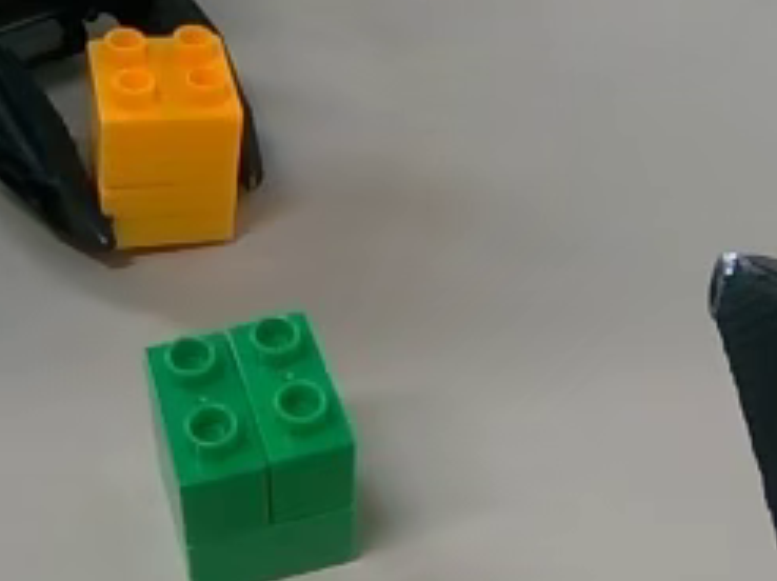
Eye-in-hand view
> The green cube at pixel column 304, row 424: how wide in inches? Just the number.
0.6
> What's the depth to the green cube at pixel column 304, row 424 in inches? Just the number.
8.2
> what length is the green cube at pixel column 304, row 424
Answer in inches. Just the number.
1.4
